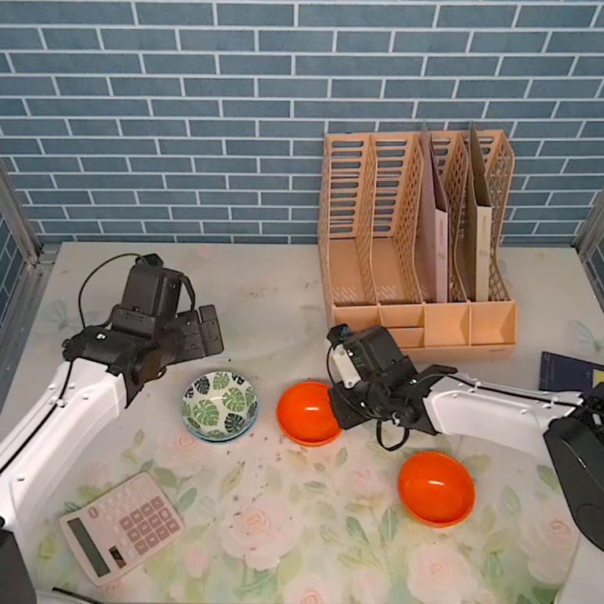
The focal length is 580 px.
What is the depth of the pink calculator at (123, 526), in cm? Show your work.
Endpoints: (105, 492), (141, 559)
Physical span ~ 11.2 cm
Span in pixels = sqrt((141 - 105)**2 + (559 - 492)**2) = 76 px
Depth = focal length * physical span / span in pixels = 580 * 11.2 / 76 = 85.5 cm
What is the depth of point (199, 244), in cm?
126.4
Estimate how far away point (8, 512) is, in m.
0.434
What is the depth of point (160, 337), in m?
0.677
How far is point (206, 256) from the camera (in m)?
1.229
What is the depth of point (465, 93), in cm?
99.6
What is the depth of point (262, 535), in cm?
85.8
